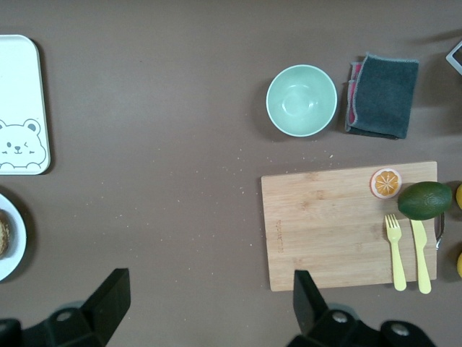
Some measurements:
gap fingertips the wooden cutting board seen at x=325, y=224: 42.6 cm
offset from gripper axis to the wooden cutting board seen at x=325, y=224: right by 19.4 cm / down by 8.1 cm
